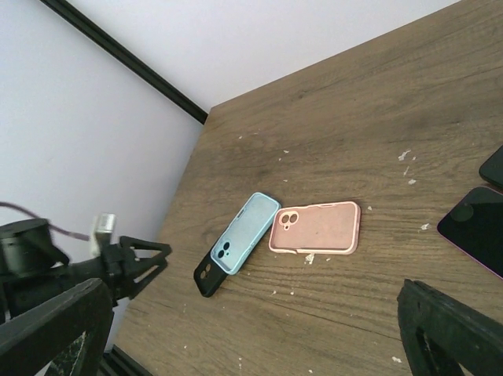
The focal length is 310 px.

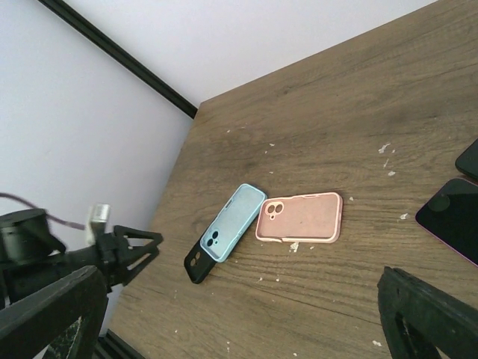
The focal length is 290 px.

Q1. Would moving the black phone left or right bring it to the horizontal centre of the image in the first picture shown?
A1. left

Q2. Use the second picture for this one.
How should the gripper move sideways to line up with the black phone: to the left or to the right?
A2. right

